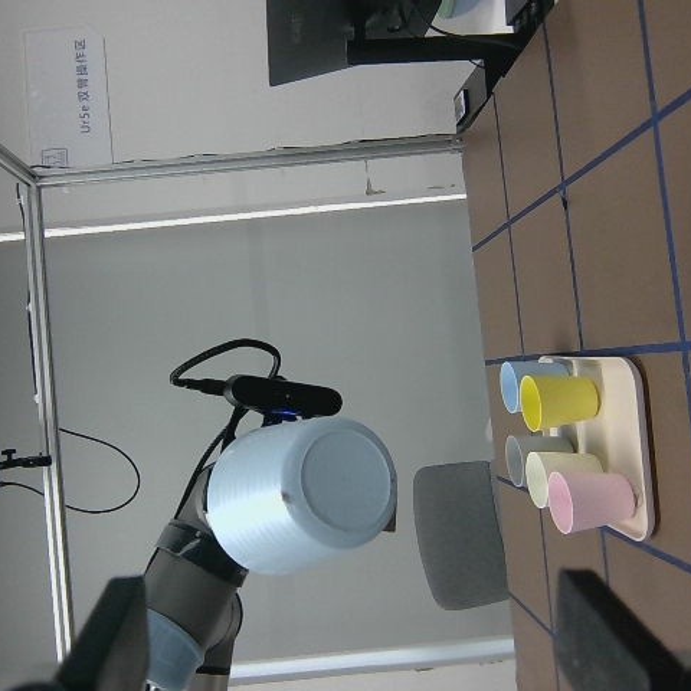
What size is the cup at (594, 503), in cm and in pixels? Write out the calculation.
Real span ≈ 10.2 cm
Edge pixels: (549, 503), (635, 503)
Span in the image = 635 − 549 = 86 px
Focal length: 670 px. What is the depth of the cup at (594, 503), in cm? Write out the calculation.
Depth = focal length × real span / span in the image = 670 × 10.2 / 86 = 79.5 cm
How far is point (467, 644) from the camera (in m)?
2.401
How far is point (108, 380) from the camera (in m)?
2.522
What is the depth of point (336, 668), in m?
2.407
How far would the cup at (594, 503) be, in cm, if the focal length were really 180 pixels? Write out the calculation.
Depth = focal length × real span / span in the image = 180 × 10.2 / 86 = 21.3 cm
